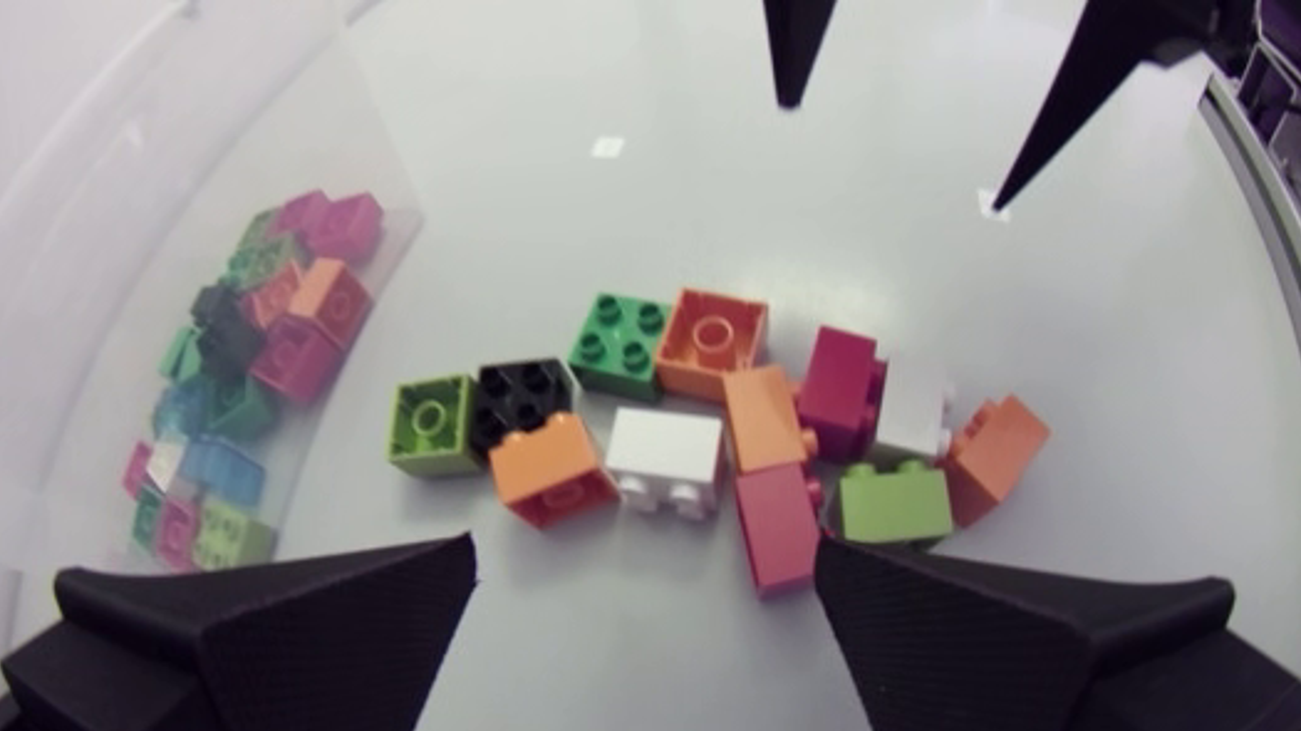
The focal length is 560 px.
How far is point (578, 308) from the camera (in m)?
0.229
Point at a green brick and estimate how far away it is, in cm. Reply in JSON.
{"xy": [608, 360], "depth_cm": 19.2}
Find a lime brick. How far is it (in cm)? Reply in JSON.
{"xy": [895, 506], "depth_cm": 14.1}
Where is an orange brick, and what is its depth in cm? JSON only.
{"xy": [553, 484], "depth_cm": 16.3}
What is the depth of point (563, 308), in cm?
23.0
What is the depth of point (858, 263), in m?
0.214
